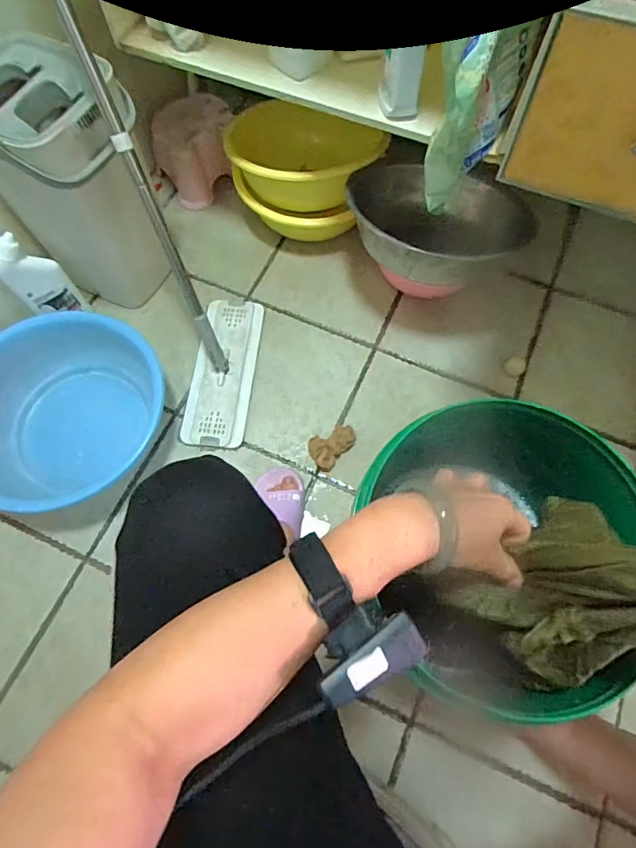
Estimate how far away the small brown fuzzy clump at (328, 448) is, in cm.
85.8
